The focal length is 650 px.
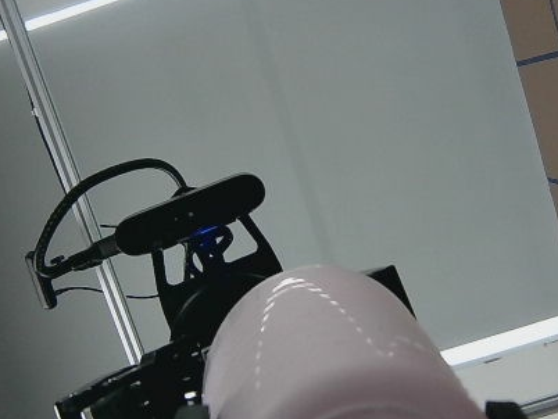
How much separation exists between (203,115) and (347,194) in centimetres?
55.3

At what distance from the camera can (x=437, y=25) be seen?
2.047 metres

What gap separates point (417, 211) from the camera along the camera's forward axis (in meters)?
2.169

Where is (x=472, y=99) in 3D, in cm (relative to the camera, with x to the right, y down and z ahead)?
(63.1, -36.0, 208.1)

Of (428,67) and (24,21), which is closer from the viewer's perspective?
(24,21)

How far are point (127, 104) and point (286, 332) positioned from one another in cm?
212.9

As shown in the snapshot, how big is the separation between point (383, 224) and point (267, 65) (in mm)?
658

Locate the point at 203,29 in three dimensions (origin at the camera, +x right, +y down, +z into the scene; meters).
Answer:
(-0.246, -0.587, 2.109)

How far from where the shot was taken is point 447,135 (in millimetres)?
2110

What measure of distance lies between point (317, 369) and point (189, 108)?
6.886ft

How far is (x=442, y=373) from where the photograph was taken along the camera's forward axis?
0.410 ft

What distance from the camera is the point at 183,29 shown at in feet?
6.936

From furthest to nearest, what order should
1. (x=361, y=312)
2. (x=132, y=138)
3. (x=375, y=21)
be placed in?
(x=132, y=138)
(x=375, y=21)
(x=361, y=312)

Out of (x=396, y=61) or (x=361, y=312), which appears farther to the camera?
(x=396, y=61)

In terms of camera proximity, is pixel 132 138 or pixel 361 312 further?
pixel 132 138

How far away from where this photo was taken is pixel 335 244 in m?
2.214

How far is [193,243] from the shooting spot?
0.362 m

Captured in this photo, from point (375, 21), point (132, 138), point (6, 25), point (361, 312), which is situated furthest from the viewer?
point (132, 138)

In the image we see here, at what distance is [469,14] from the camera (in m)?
2.032

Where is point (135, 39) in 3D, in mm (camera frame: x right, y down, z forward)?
(-471, -559, 2132)

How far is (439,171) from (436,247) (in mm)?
263

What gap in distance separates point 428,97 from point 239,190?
1828 mm

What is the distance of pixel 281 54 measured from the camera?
2.106 metres
